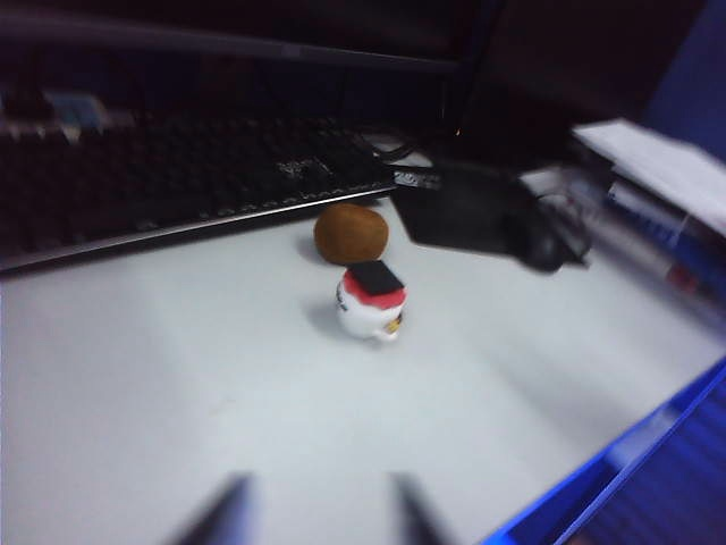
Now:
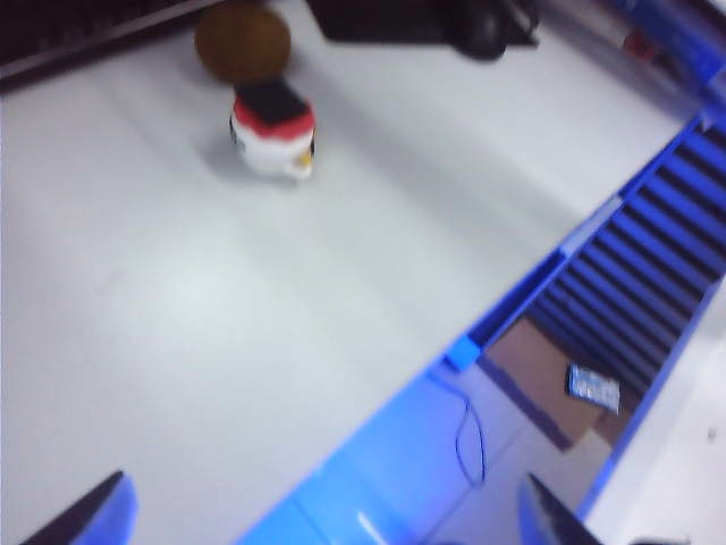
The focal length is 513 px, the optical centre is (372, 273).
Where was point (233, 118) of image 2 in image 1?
[340, 286]
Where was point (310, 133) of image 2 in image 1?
[400, 305]
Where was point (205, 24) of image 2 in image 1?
[325, 216]
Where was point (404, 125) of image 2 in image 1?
[474, 313]
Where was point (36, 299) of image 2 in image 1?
[163, 405]
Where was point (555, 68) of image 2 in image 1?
[605, 287]
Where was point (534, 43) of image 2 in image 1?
[586, 265]
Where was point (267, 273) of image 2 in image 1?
[351, 416]
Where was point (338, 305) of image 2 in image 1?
[412, 457]
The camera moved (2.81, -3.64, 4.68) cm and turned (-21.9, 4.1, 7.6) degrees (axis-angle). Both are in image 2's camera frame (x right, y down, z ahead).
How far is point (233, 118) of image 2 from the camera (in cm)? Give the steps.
Same point in image 1: (340, 286)
Lens distortion: small
Corrected for the turn = (340, 286) rotated by (21.9, -4.1, -7.6) degrees = (288, 89)
Parallax in x = 288 - 233 = 55 px
Pixels from centre = 288 - 372 = -84 px
Depth = (focal length * move right - pixels from centre * move ahead) / parallax = (513 * 2.81 - (-84) * 4.68) / 55 = (1441.53 - (-393.12)) / 55 = 1834.65 / 55 = 33.4 cm
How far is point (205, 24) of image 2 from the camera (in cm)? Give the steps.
Same point in image 1: (325, 216)
Lens distortion: small
Corrected for the turn = (325, 216) rotated by (21.9, -4.1, -7.6) degrees = (257, 7)
Parallax in x = 257 - 205 = 52 px
Pixels from centre = 257 - 372 = -115 px
Depth = (focal length * move right - pixels from centre * move ahead) / parallax = (513 * 2.81 - (-115) * 4.68) / 52 = (1441.53 - (-538.2)) / 52 = 1979.73 / 52 = 38.1 cm
